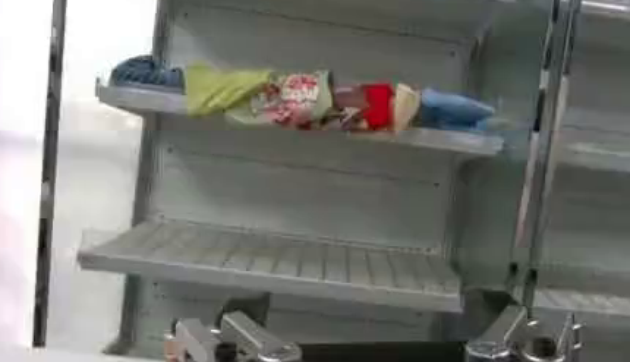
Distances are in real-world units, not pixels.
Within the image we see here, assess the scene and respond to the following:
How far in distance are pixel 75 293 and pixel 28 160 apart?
2.244 feet

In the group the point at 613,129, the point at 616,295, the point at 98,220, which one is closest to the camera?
the point at 616,295

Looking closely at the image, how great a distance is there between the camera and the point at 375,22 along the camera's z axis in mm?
1386

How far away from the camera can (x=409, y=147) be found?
139.5cm

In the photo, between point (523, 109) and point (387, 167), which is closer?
point (523, 109)

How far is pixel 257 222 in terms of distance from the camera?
1440mm

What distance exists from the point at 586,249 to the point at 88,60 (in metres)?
1.687

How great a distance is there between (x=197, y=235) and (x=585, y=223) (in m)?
1.125

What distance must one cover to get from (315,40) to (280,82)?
0.421m

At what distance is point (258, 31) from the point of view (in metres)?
1.422

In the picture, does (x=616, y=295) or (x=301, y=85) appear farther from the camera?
(x=616, y=295)

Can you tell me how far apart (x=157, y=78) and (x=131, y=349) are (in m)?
0.797

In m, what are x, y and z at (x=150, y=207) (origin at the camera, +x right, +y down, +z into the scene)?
(-0.477, 0.078, 1.457)

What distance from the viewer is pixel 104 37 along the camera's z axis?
1.650 metres

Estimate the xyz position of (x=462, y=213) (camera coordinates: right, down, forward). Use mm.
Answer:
(410, 90, 1318)

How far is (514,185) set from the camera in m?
0.972

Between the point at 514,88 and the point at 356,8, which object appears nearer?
the point at 514,88

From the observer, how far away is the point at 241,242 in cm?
131.2

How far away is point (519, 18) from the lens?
105.8 cm

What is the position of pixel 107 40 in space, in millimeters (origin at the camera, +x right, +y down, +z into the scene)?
(-669, -455, 1649)

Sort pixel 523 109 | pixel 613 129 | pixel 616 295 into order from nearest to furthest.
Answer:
pixel 523 109
pixel 616 295
pixel 613 129

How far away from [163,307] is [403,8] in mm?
1058

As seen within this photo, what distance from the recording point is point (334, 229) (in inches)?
56.21
